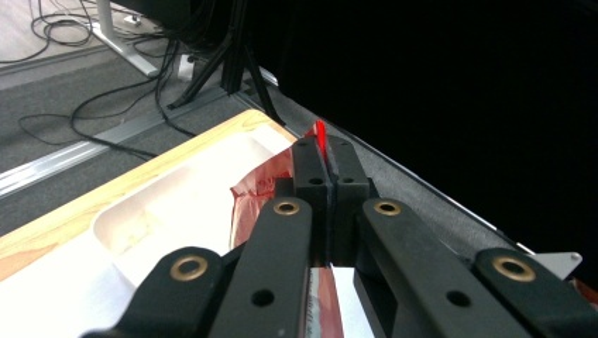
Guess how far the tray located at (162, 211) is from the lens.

39.1 centimeters

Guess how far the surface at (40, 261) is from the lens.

34.4 centimeters

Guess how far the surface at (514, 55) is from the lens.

104.2 centimeters

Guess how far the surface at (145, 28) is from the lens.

181.3 centimeters

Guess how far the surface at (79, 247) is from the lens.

36.6 centimeters

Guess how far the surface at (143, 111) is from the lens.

138.1 centimeters

